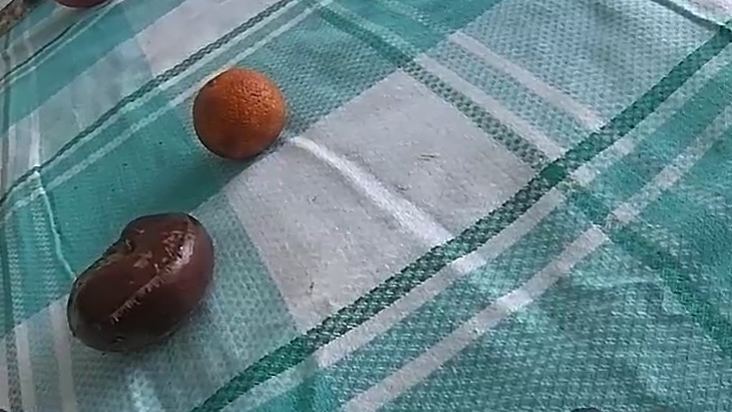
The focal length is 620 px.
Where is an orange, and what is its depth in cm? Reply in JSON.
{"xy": [239, 113], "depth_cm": 19.9}
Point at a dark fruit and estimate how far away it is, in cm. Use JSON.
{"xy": [143, 284], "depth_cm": 16.0}
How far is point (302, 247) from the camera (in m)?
0.175
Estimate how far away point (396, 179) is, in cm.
17.6
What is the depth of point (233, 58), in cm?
26.5
